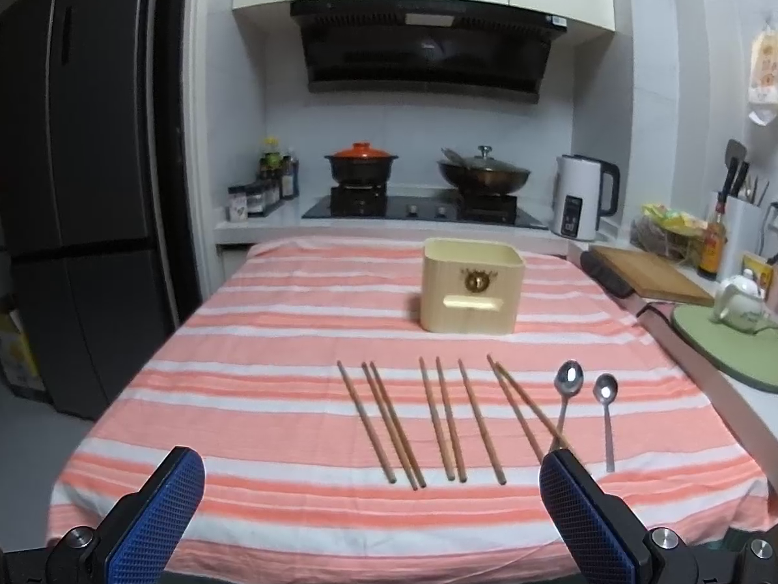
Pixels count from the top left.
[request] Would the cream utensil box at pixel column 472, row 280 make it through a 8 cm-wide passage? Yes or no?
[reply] No
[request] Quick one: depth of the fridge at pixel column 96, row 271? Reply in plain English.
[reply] The distance from the camera to the fridge at pixel column 96, row 271 is 110.5 cm.
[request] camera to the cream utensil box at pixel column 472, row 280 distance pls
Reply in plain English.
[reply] Relative to the camera, the cream utensil box at pixel column 472, row 280 sits at a depth of 60.1 cm.
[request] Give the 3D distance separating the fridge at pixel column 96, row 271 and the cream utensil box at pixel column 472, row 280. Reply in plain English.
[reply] In the real scene, the fridge at pixel column 96, row 271 and the cream utensil box at pixel column 472, row 280 are separated by 118.5 cm, point to point.
